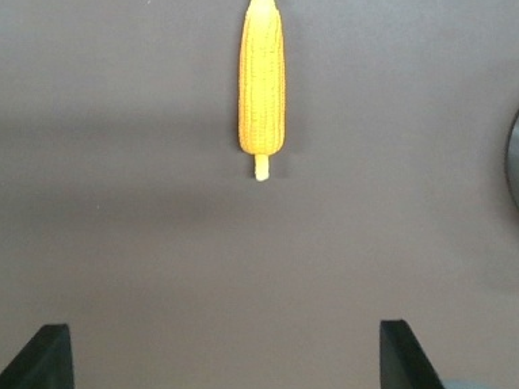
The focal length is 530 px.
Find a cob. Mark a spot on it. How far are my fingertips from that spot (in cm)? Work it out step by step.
Where the fingertips would meet: pixel (227, 328), depth: about 16.4 cm
Cob: pixel (263, 67), depth: about 53.5 cm
Forward = object depth - fingertip depth = 53.5 - 16.4 = 37.1 cm
Right of the fingertips: about 1.2 cm
Down from the fingertips: about -13.2 cm
Total distance = sqrt(forward^2 + right^2 + down^2) = sqrt(37.1^2 + 1.2^2 + (-13.2)^2) = 39.4 cm
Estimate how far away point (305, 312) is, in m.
0.62
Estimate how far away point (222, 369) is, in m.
0.63
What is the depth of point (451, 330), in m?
0.62
